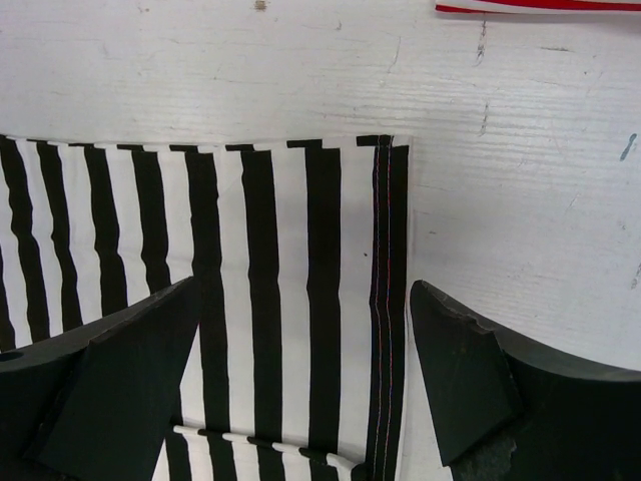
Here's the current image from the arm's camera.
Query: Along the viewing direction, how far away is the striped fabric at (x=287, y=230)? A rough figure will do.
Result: 228 millimetres
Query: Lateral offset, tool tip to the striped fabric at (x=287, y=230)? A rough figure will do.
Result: 13 millimetres left
